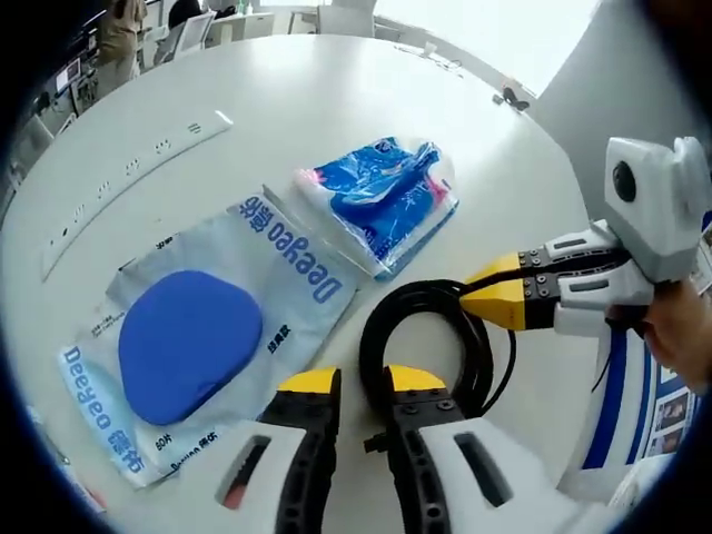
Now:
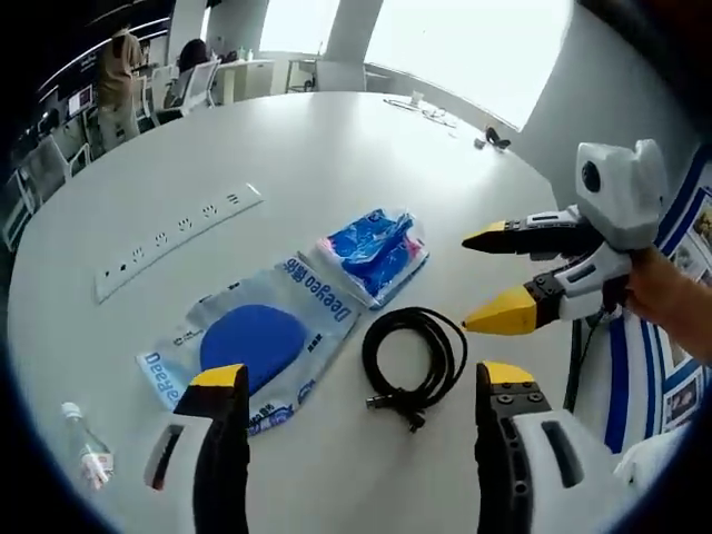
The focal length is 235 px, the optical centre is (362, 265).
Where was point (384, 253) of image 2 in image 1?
[398, 191]
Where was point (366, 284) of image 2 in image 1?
[370, 238]
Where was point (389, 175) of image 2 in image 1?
[402, 107]
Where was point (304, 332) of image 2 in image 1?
[262, 318]
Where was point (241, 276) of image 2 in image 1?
[181, 228]
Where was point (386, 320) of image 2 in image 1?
[399, 300]
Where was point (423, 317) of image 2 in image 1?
[455, 296]
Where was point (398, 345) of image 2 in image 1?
[417, 339]
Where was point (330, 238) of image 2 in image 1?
[318, 170]
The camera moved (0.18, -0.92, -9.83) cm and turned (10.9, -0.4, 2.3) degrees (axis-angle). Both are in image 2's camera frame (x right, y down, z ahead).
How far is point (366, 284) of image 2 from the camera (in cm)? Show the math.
Match in image 1: (370, 238)
Lens distortion: small
With the camera's turn undone = (370, 238) rotated by (-10.9, 0.4, -2.3) degrees = (371, 283)
Parallax in x = 371 - 366 = 5 px, too small to triangulate
Estimated depth ≈ 26.3 cm
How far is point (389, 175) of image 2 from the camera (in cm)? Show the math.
Match in image 1: (402, 107)
Lens distortion: too large to triangulate
Estimated depth ≈ 44.9 cm
